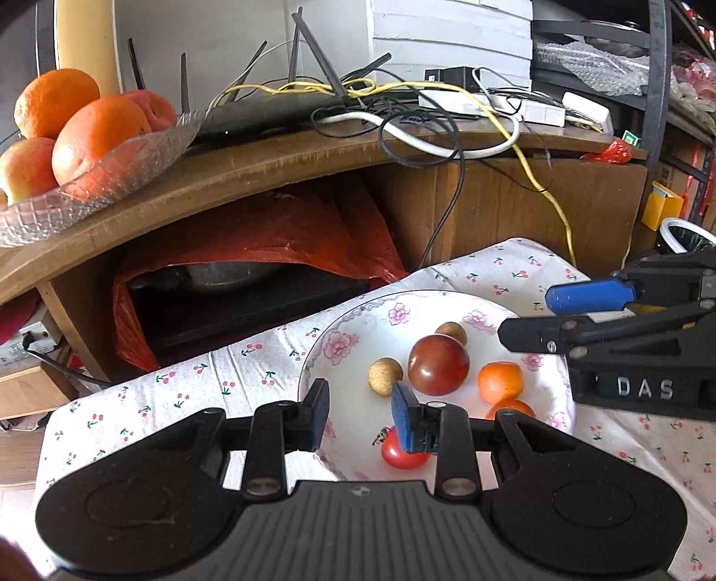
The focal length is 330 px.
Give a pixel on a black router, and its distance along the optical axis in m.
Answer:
(269, 116), 0.295 m

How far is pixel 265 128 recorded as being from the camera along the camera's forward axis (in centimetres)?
29.5

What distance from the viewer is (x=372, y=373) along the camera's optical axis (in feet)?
0.708

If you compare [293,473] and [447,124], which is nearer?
[293,473]

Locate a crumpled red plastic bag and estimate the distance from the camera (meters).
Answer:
[287,233], 0.320 meters

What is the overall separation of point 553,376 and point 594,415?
2.10 inches

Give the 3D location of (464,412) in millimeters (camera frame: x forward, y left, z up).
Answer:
(97, -33, -32)

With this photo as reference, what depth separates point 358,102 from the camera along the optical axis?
336mm

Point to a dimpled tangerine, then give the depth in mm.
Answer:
(500, 380), 196 mm

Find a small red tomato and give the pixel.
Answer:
[396, 454]

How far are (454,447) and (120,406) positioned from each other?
257 mm

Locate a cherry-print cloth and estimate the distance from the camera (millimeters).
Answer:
(179, 385), 229 millimeters

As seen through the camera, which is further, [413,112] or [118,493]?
[413,112]

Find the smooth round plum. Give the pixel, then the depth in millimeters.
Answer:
[439,364], 202 millimeters

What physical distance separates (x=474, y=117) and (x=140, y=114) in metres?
0.387

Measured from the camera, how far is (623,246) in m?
0.459

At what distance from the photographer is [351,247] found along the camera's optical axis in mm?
397

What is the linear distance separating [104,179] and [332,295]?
25.7 cm

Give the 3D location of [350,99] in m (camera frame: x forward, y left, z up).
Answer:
(0.342, 0.011, 0.250)

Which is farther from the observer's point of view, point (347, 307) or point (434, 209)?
point (434, 209)

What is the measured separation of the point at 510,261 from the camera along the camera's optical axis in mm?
327

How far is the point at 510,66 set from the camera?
0.524 meters

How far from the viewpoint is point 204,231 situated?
318mm
